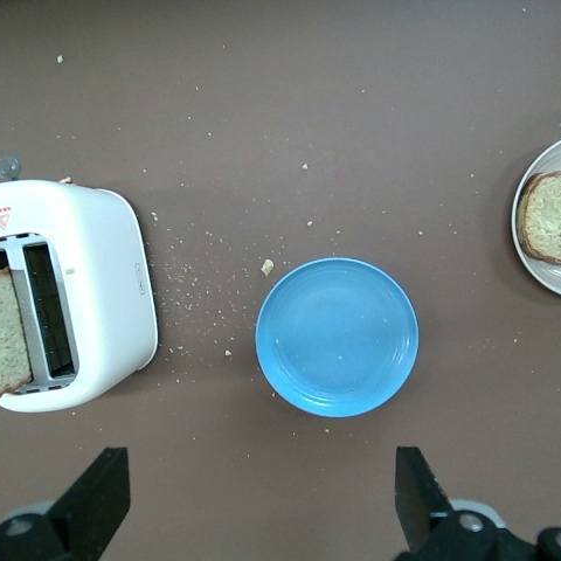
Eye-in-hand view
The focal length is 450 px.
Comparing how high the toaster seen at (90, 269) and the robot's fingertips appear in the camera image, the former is higher.
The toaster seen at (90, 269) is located 12.9 inches from the end effector's fingertips.
